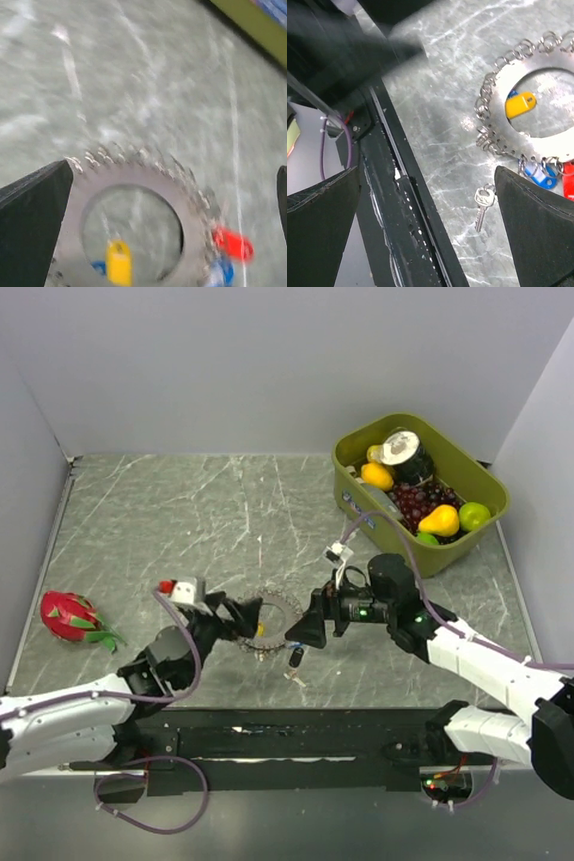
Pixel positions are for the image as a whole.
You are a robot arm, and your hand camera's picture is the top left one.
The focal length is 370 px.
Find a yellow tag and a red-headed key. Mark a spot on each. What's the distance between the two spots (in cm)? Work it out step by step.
Yellow tag: pixel (118, 263), depth ≈ 28.0 cm
Red-headed key: pixel (233, 244), depth ≈ 33.8 cm
Gap across the image ≈ 9.5 cm
Depth gap = 33.8 - 28.0 = 5.8 cm
Total distance = √(gap across the image² + depth gap²) = √(9.5² + 5.8²) = 11.1 cm
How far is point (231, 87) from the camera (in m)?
0.468
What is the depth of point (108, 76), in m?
0.388
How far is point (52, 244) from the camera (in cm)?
13.1
